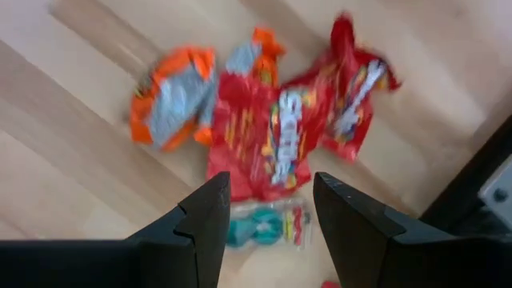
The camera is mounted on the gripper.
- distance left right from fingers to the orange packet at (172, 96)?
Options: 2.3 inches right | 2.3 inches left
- 2.3 inches left
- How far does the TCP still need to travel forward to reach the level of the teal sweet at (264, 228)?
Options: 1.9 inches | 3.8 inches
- 1.9 inches
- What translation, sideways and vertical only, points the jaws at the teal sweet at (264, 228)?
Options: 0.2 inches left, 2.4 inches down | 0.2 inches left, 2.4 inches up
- 0.2 inches left, 2.4 inches down
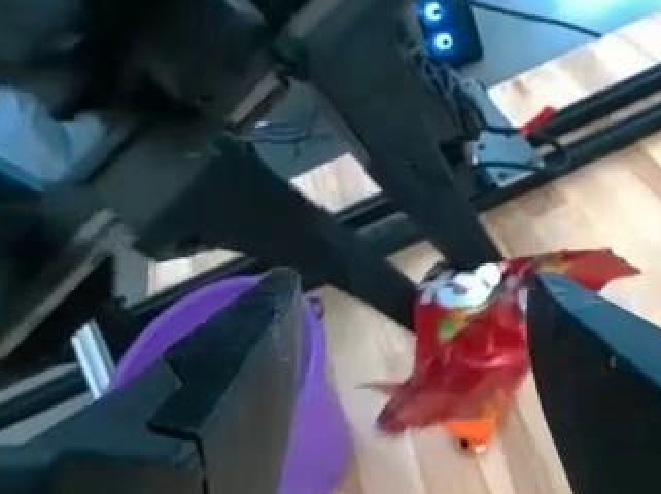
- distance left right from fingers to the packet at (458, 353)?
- 0.3 inches right
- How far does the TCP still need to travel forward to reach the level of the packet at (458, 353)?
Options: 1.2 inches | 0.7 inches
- 0.7 inches
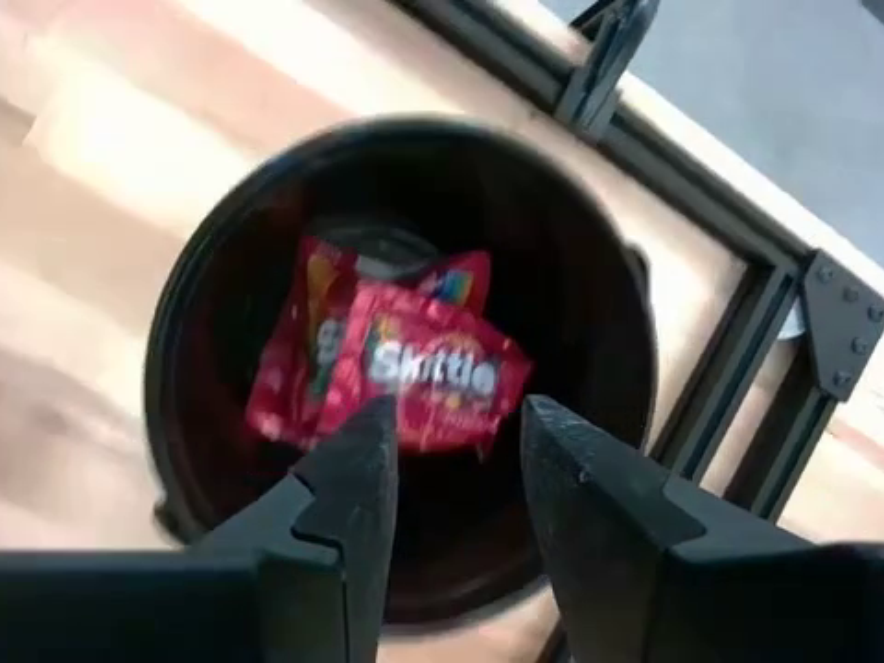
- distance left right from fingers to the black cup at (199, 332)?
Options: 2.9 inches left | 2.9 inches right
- 2.9 inches left
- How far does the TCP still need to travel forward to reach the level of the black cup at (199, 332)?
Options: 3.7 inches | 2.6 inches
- 2.6 inches
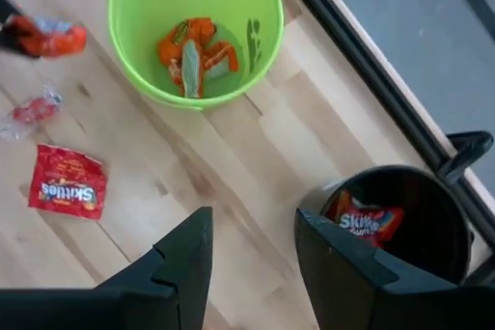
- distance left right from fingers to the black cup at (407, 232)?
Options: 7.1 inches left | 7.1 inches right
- 7.1 inches right
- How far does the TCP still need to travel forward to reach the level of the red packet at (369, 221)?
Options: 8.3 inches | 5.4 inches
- 8.3 inches
